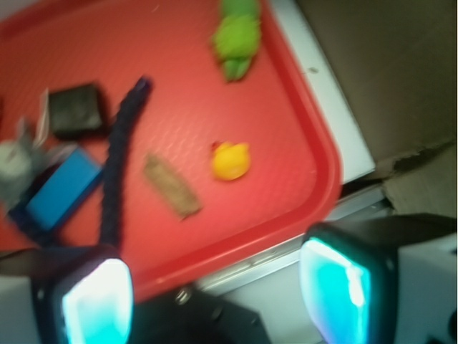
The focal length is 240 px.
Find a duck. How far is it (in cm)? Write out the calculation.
Location: (230, 161)
Edge pixels: (211, 161), (250, 161)
Apparent size = 250 - 211 = 39 px
True size ~ 3.6 cm
Depth = focal length * true size / apparent size = 240 * 3.6 / 39 = 22.2 cm
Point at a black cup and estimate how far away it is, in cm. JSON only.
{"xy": [75, 109], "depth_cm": 19.5}
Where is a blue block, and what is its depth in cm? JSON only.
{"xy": [63, 188], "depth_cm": 19.5}
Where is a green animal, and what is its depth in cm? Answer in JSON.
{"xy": [237, 37], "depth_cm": 21.6}
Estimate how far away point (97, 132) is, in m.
0.20
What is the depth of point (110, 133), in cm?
20.5
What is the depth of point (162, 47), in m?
0.23
